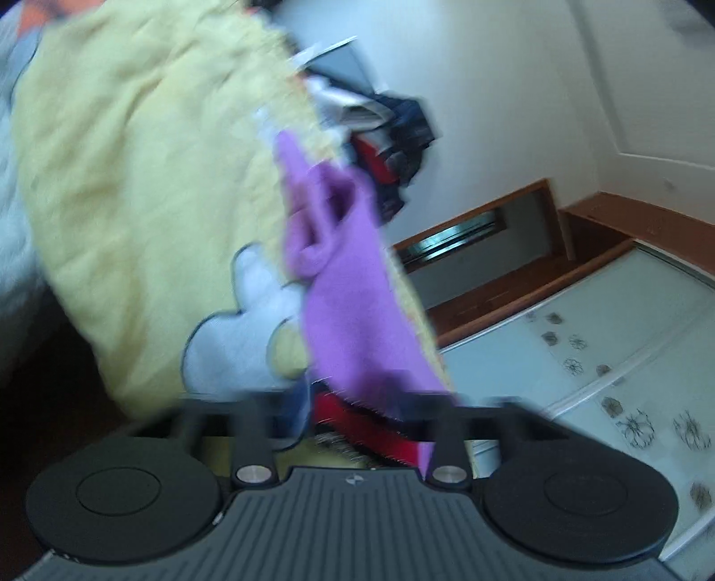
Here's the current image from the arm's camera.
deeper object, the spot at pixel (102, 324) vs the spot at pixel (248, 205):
The spot at pixel (248, 205).
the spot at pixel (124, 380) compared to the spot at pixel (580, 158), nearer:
The spot at pixel (124, 380).
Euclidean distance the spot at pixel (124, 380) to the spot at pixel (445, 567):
12.3 cm.
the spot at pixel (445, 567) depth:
3.7 cm.
